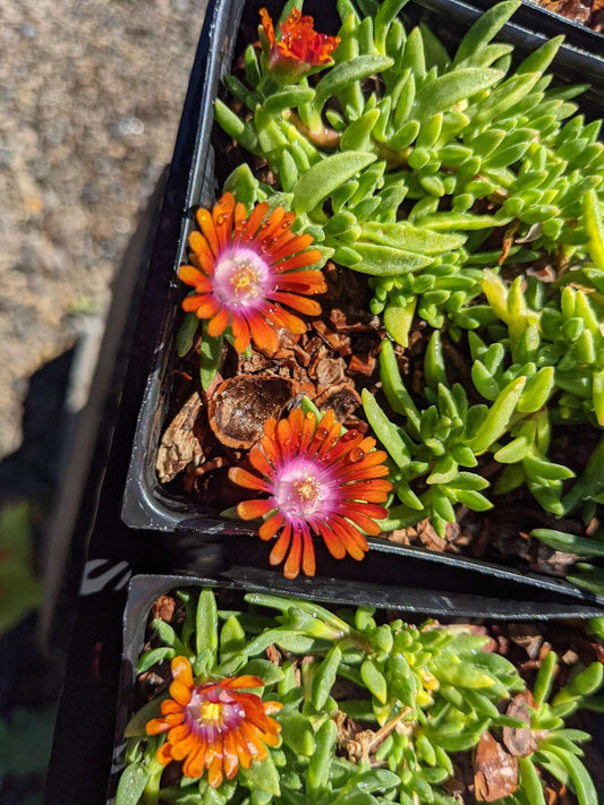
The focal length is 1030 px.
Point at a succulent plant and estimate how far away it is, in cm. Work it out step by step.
Position in the image: (462, 437)
Endpoints: (374, 430), (571, 471)
Apparent size = √((571 − 374)² + (471 − 430)²) = 201 px
Physical size ≈ 5.0 cm
Distance = focal length × physical size ÷ apparent size = 1030 × 5.0 ÷ 201 = 25.6 cm
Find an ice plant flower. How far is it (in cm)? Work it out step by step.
Position in the image: (315, 488)
Endpoints: (297, 409), (313, 574)
Apparent size = √((313 − 297)² + (574 − 409)²) = 166 px
Physical size ≈ 3.8 cm
Distance = focal length × physical size ÷ apparent size = 1030 × 3.8 ÷ 166 = 23.6 cm
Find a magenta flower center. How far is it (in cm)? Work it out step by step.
Position in the image: (304, 489)
Endpoints: (277, 474), (334, 505)
Apparent size = √((334 − 277)² + (505 − 474)²) = 65 px
Physical size ≈ 1.5 cm
Distance = focal length × physical size ÷ apparent size = 1030 × 1.5 ÷ 65 = 23.8 cm
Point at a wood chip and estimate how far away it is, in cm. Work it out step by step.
Position in the image: (180, 442)
Endpoints: (166, 482), (197, 393)
Apparent size = √((197 − 166)² + (482 − 393)²) = 94 px
Physical size ≈ 2.3 cm
Distance = focal length × physical size ÷ apparent size = 1030 × 2.3 ÷ 94 = 25.2 cm
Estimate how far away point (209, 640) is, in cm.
24.1
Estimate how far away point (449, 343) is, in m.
0.27
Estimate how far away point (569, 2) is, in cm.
31.0
